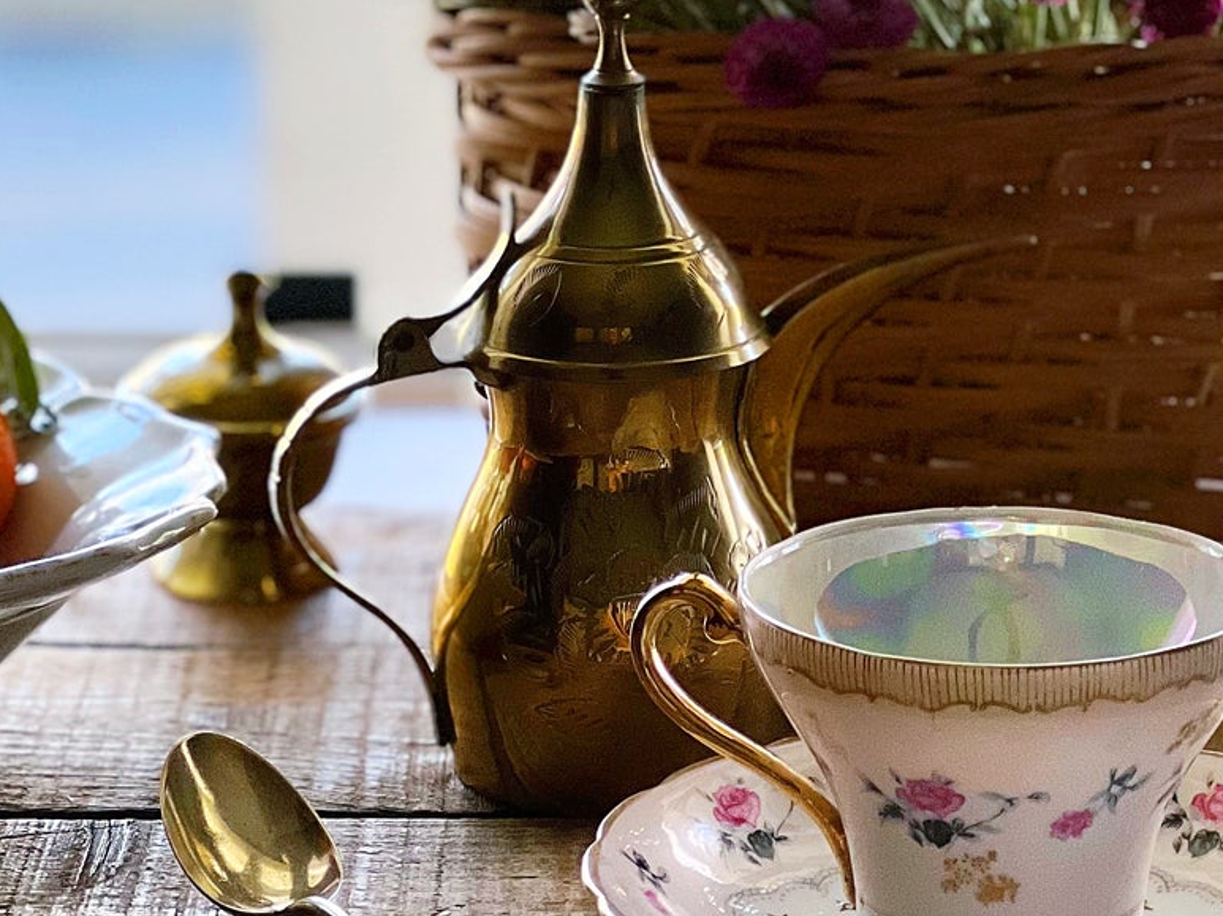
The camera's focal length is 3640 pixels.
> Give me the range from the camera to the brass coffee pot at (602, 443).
I'd estimate 72.4 centimetres.
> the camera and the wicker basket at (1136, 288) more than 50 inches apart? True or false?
false
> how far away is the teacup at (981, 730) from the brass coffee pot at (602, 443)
approx 14.0 centimetres
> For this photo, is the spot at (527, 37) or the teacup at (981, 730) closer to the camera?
The teacup at (981, 730).
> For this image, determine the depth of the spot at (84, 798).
Roughly 75.7 centimetres from the viewpoint.
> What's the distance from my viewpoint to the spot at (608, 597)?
72.0 centimetres from the camera.
